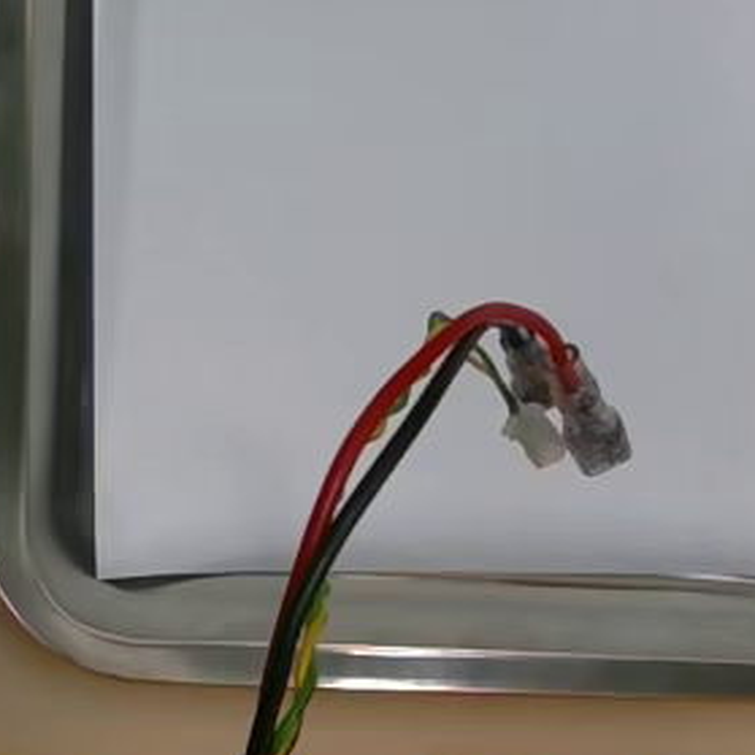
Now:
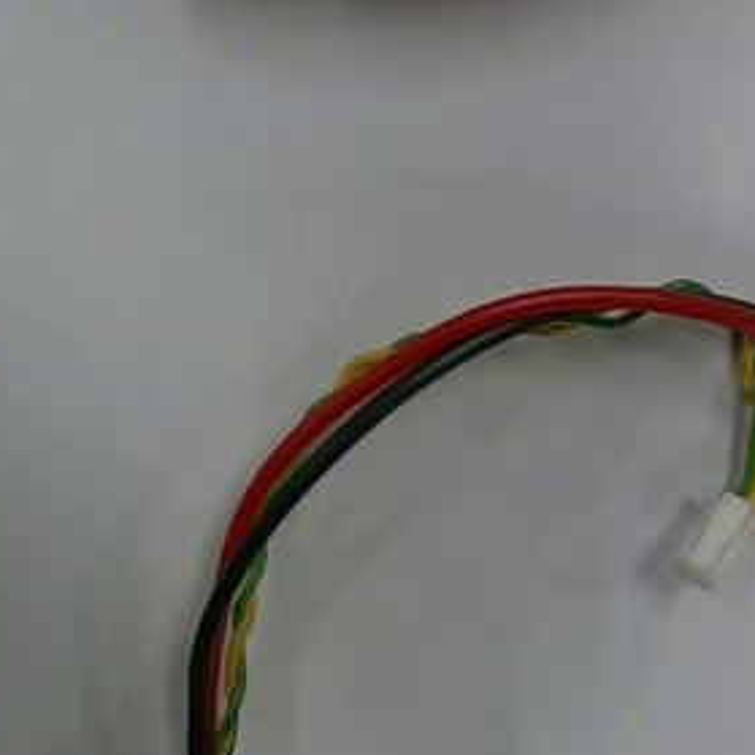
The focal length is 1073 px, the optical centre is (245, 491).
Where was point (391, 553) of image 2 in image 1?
out of view
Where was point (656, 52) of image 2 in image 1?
out of view
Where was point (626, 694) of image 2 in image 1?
[465, 15]
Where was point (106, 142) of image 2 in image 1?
out of view
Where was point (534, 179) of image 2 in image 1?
out of view
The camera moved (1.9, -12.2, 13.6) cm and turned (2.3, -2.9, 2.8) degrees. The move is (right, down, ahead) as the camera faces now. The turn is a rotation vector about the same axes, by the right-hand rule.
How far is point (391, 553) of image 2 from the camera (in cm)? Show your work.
In image 1: out of view, so can't triangulate
Estimated depth ~ 10.4 cm
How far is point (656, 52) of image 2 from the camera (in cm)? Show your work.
In image 1: out of view, so can't triangulate
Estimated depth ~ 9.4 cm
